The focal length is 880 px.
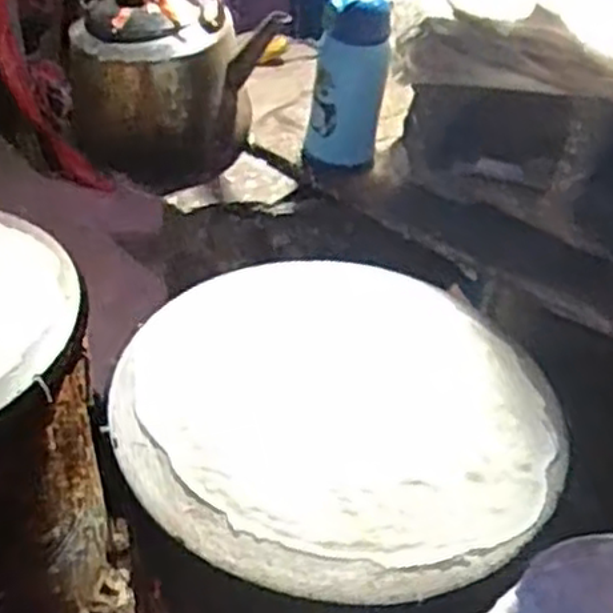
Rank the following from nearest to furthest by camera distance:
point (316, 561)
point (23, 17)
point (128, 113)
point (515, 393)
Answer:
point (316, 561) → point (515, 393) → point (128, 113) → point (23, 17)

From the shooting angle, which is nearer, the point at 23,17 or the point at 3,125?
the point at 23,17

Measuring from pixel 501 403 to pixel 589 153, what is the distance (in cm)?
29.3

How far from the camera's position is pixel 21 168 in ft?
8.547

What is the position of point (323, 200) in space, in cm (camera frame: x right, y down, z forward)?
(1.9, -12.1, 100.8)

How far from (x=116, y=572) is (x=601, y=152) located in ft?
2.398

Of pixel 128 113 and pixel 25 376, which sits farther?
pixel 128 113

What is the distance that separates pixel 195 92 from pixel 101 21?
14.2cm

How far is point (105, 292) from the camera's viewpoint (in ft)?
7.075

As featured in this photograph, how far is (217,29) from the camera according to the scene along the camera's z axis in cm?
97.3

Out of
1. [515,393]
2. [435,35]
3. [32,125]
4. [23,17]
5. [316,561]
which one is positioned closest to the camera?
[316,561]

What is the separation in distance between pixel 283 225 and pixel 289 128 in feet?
0.435

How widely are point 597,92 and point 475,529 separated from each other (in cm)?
42.6

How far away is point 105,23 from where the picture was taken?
3.236ft

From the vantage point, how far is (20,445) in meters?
0.807

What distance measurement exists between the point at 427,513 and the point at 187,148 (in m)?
0.521

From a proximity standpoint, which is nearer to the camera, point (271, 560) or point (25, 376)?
point (271, 560)

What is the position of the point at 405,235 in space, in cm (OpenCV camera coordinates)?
(10.8, -7.8, 97.0)

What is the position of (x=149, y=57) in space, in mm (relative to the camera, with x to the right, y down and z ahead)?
(-170, -271, 951)

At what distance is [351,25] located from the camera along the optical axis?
925 mm

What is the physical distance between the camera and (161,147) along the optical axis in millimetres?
995

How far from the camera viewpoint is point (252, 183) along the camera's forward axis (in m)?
1.030

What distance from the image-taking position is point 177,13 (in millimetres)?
948
